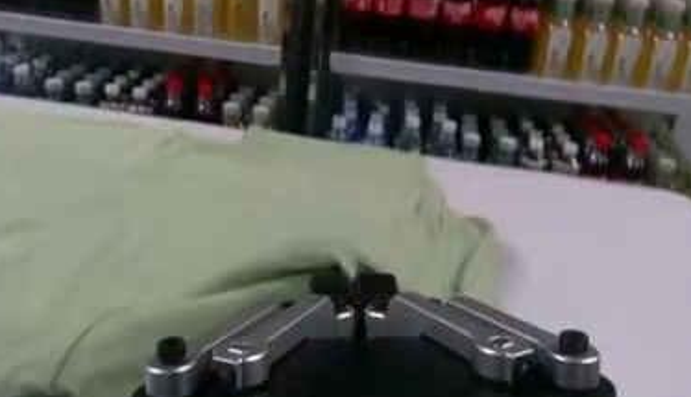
- What depth does the camera see the spot at pixel (420,115) at?
- approx. 148 centimeters
- In this image, is the spot at pixel (76,72) over 240 centimeters away from the camera?
- no
- So how far away from us is the spot at pixel (311,8) in this picture?
- approx. 120 centimeters
- How much distance separates the camera from the spot at pixel (96,111)?
- approx. 66 centimeters
- Is the spot at pixel (594,329) further away from the camera than the spot at pixel (165,109)?
- no
- Work out how far the spot at pixel (621,133) is from the camera's viewpoint.
- approx. 139 centimeters
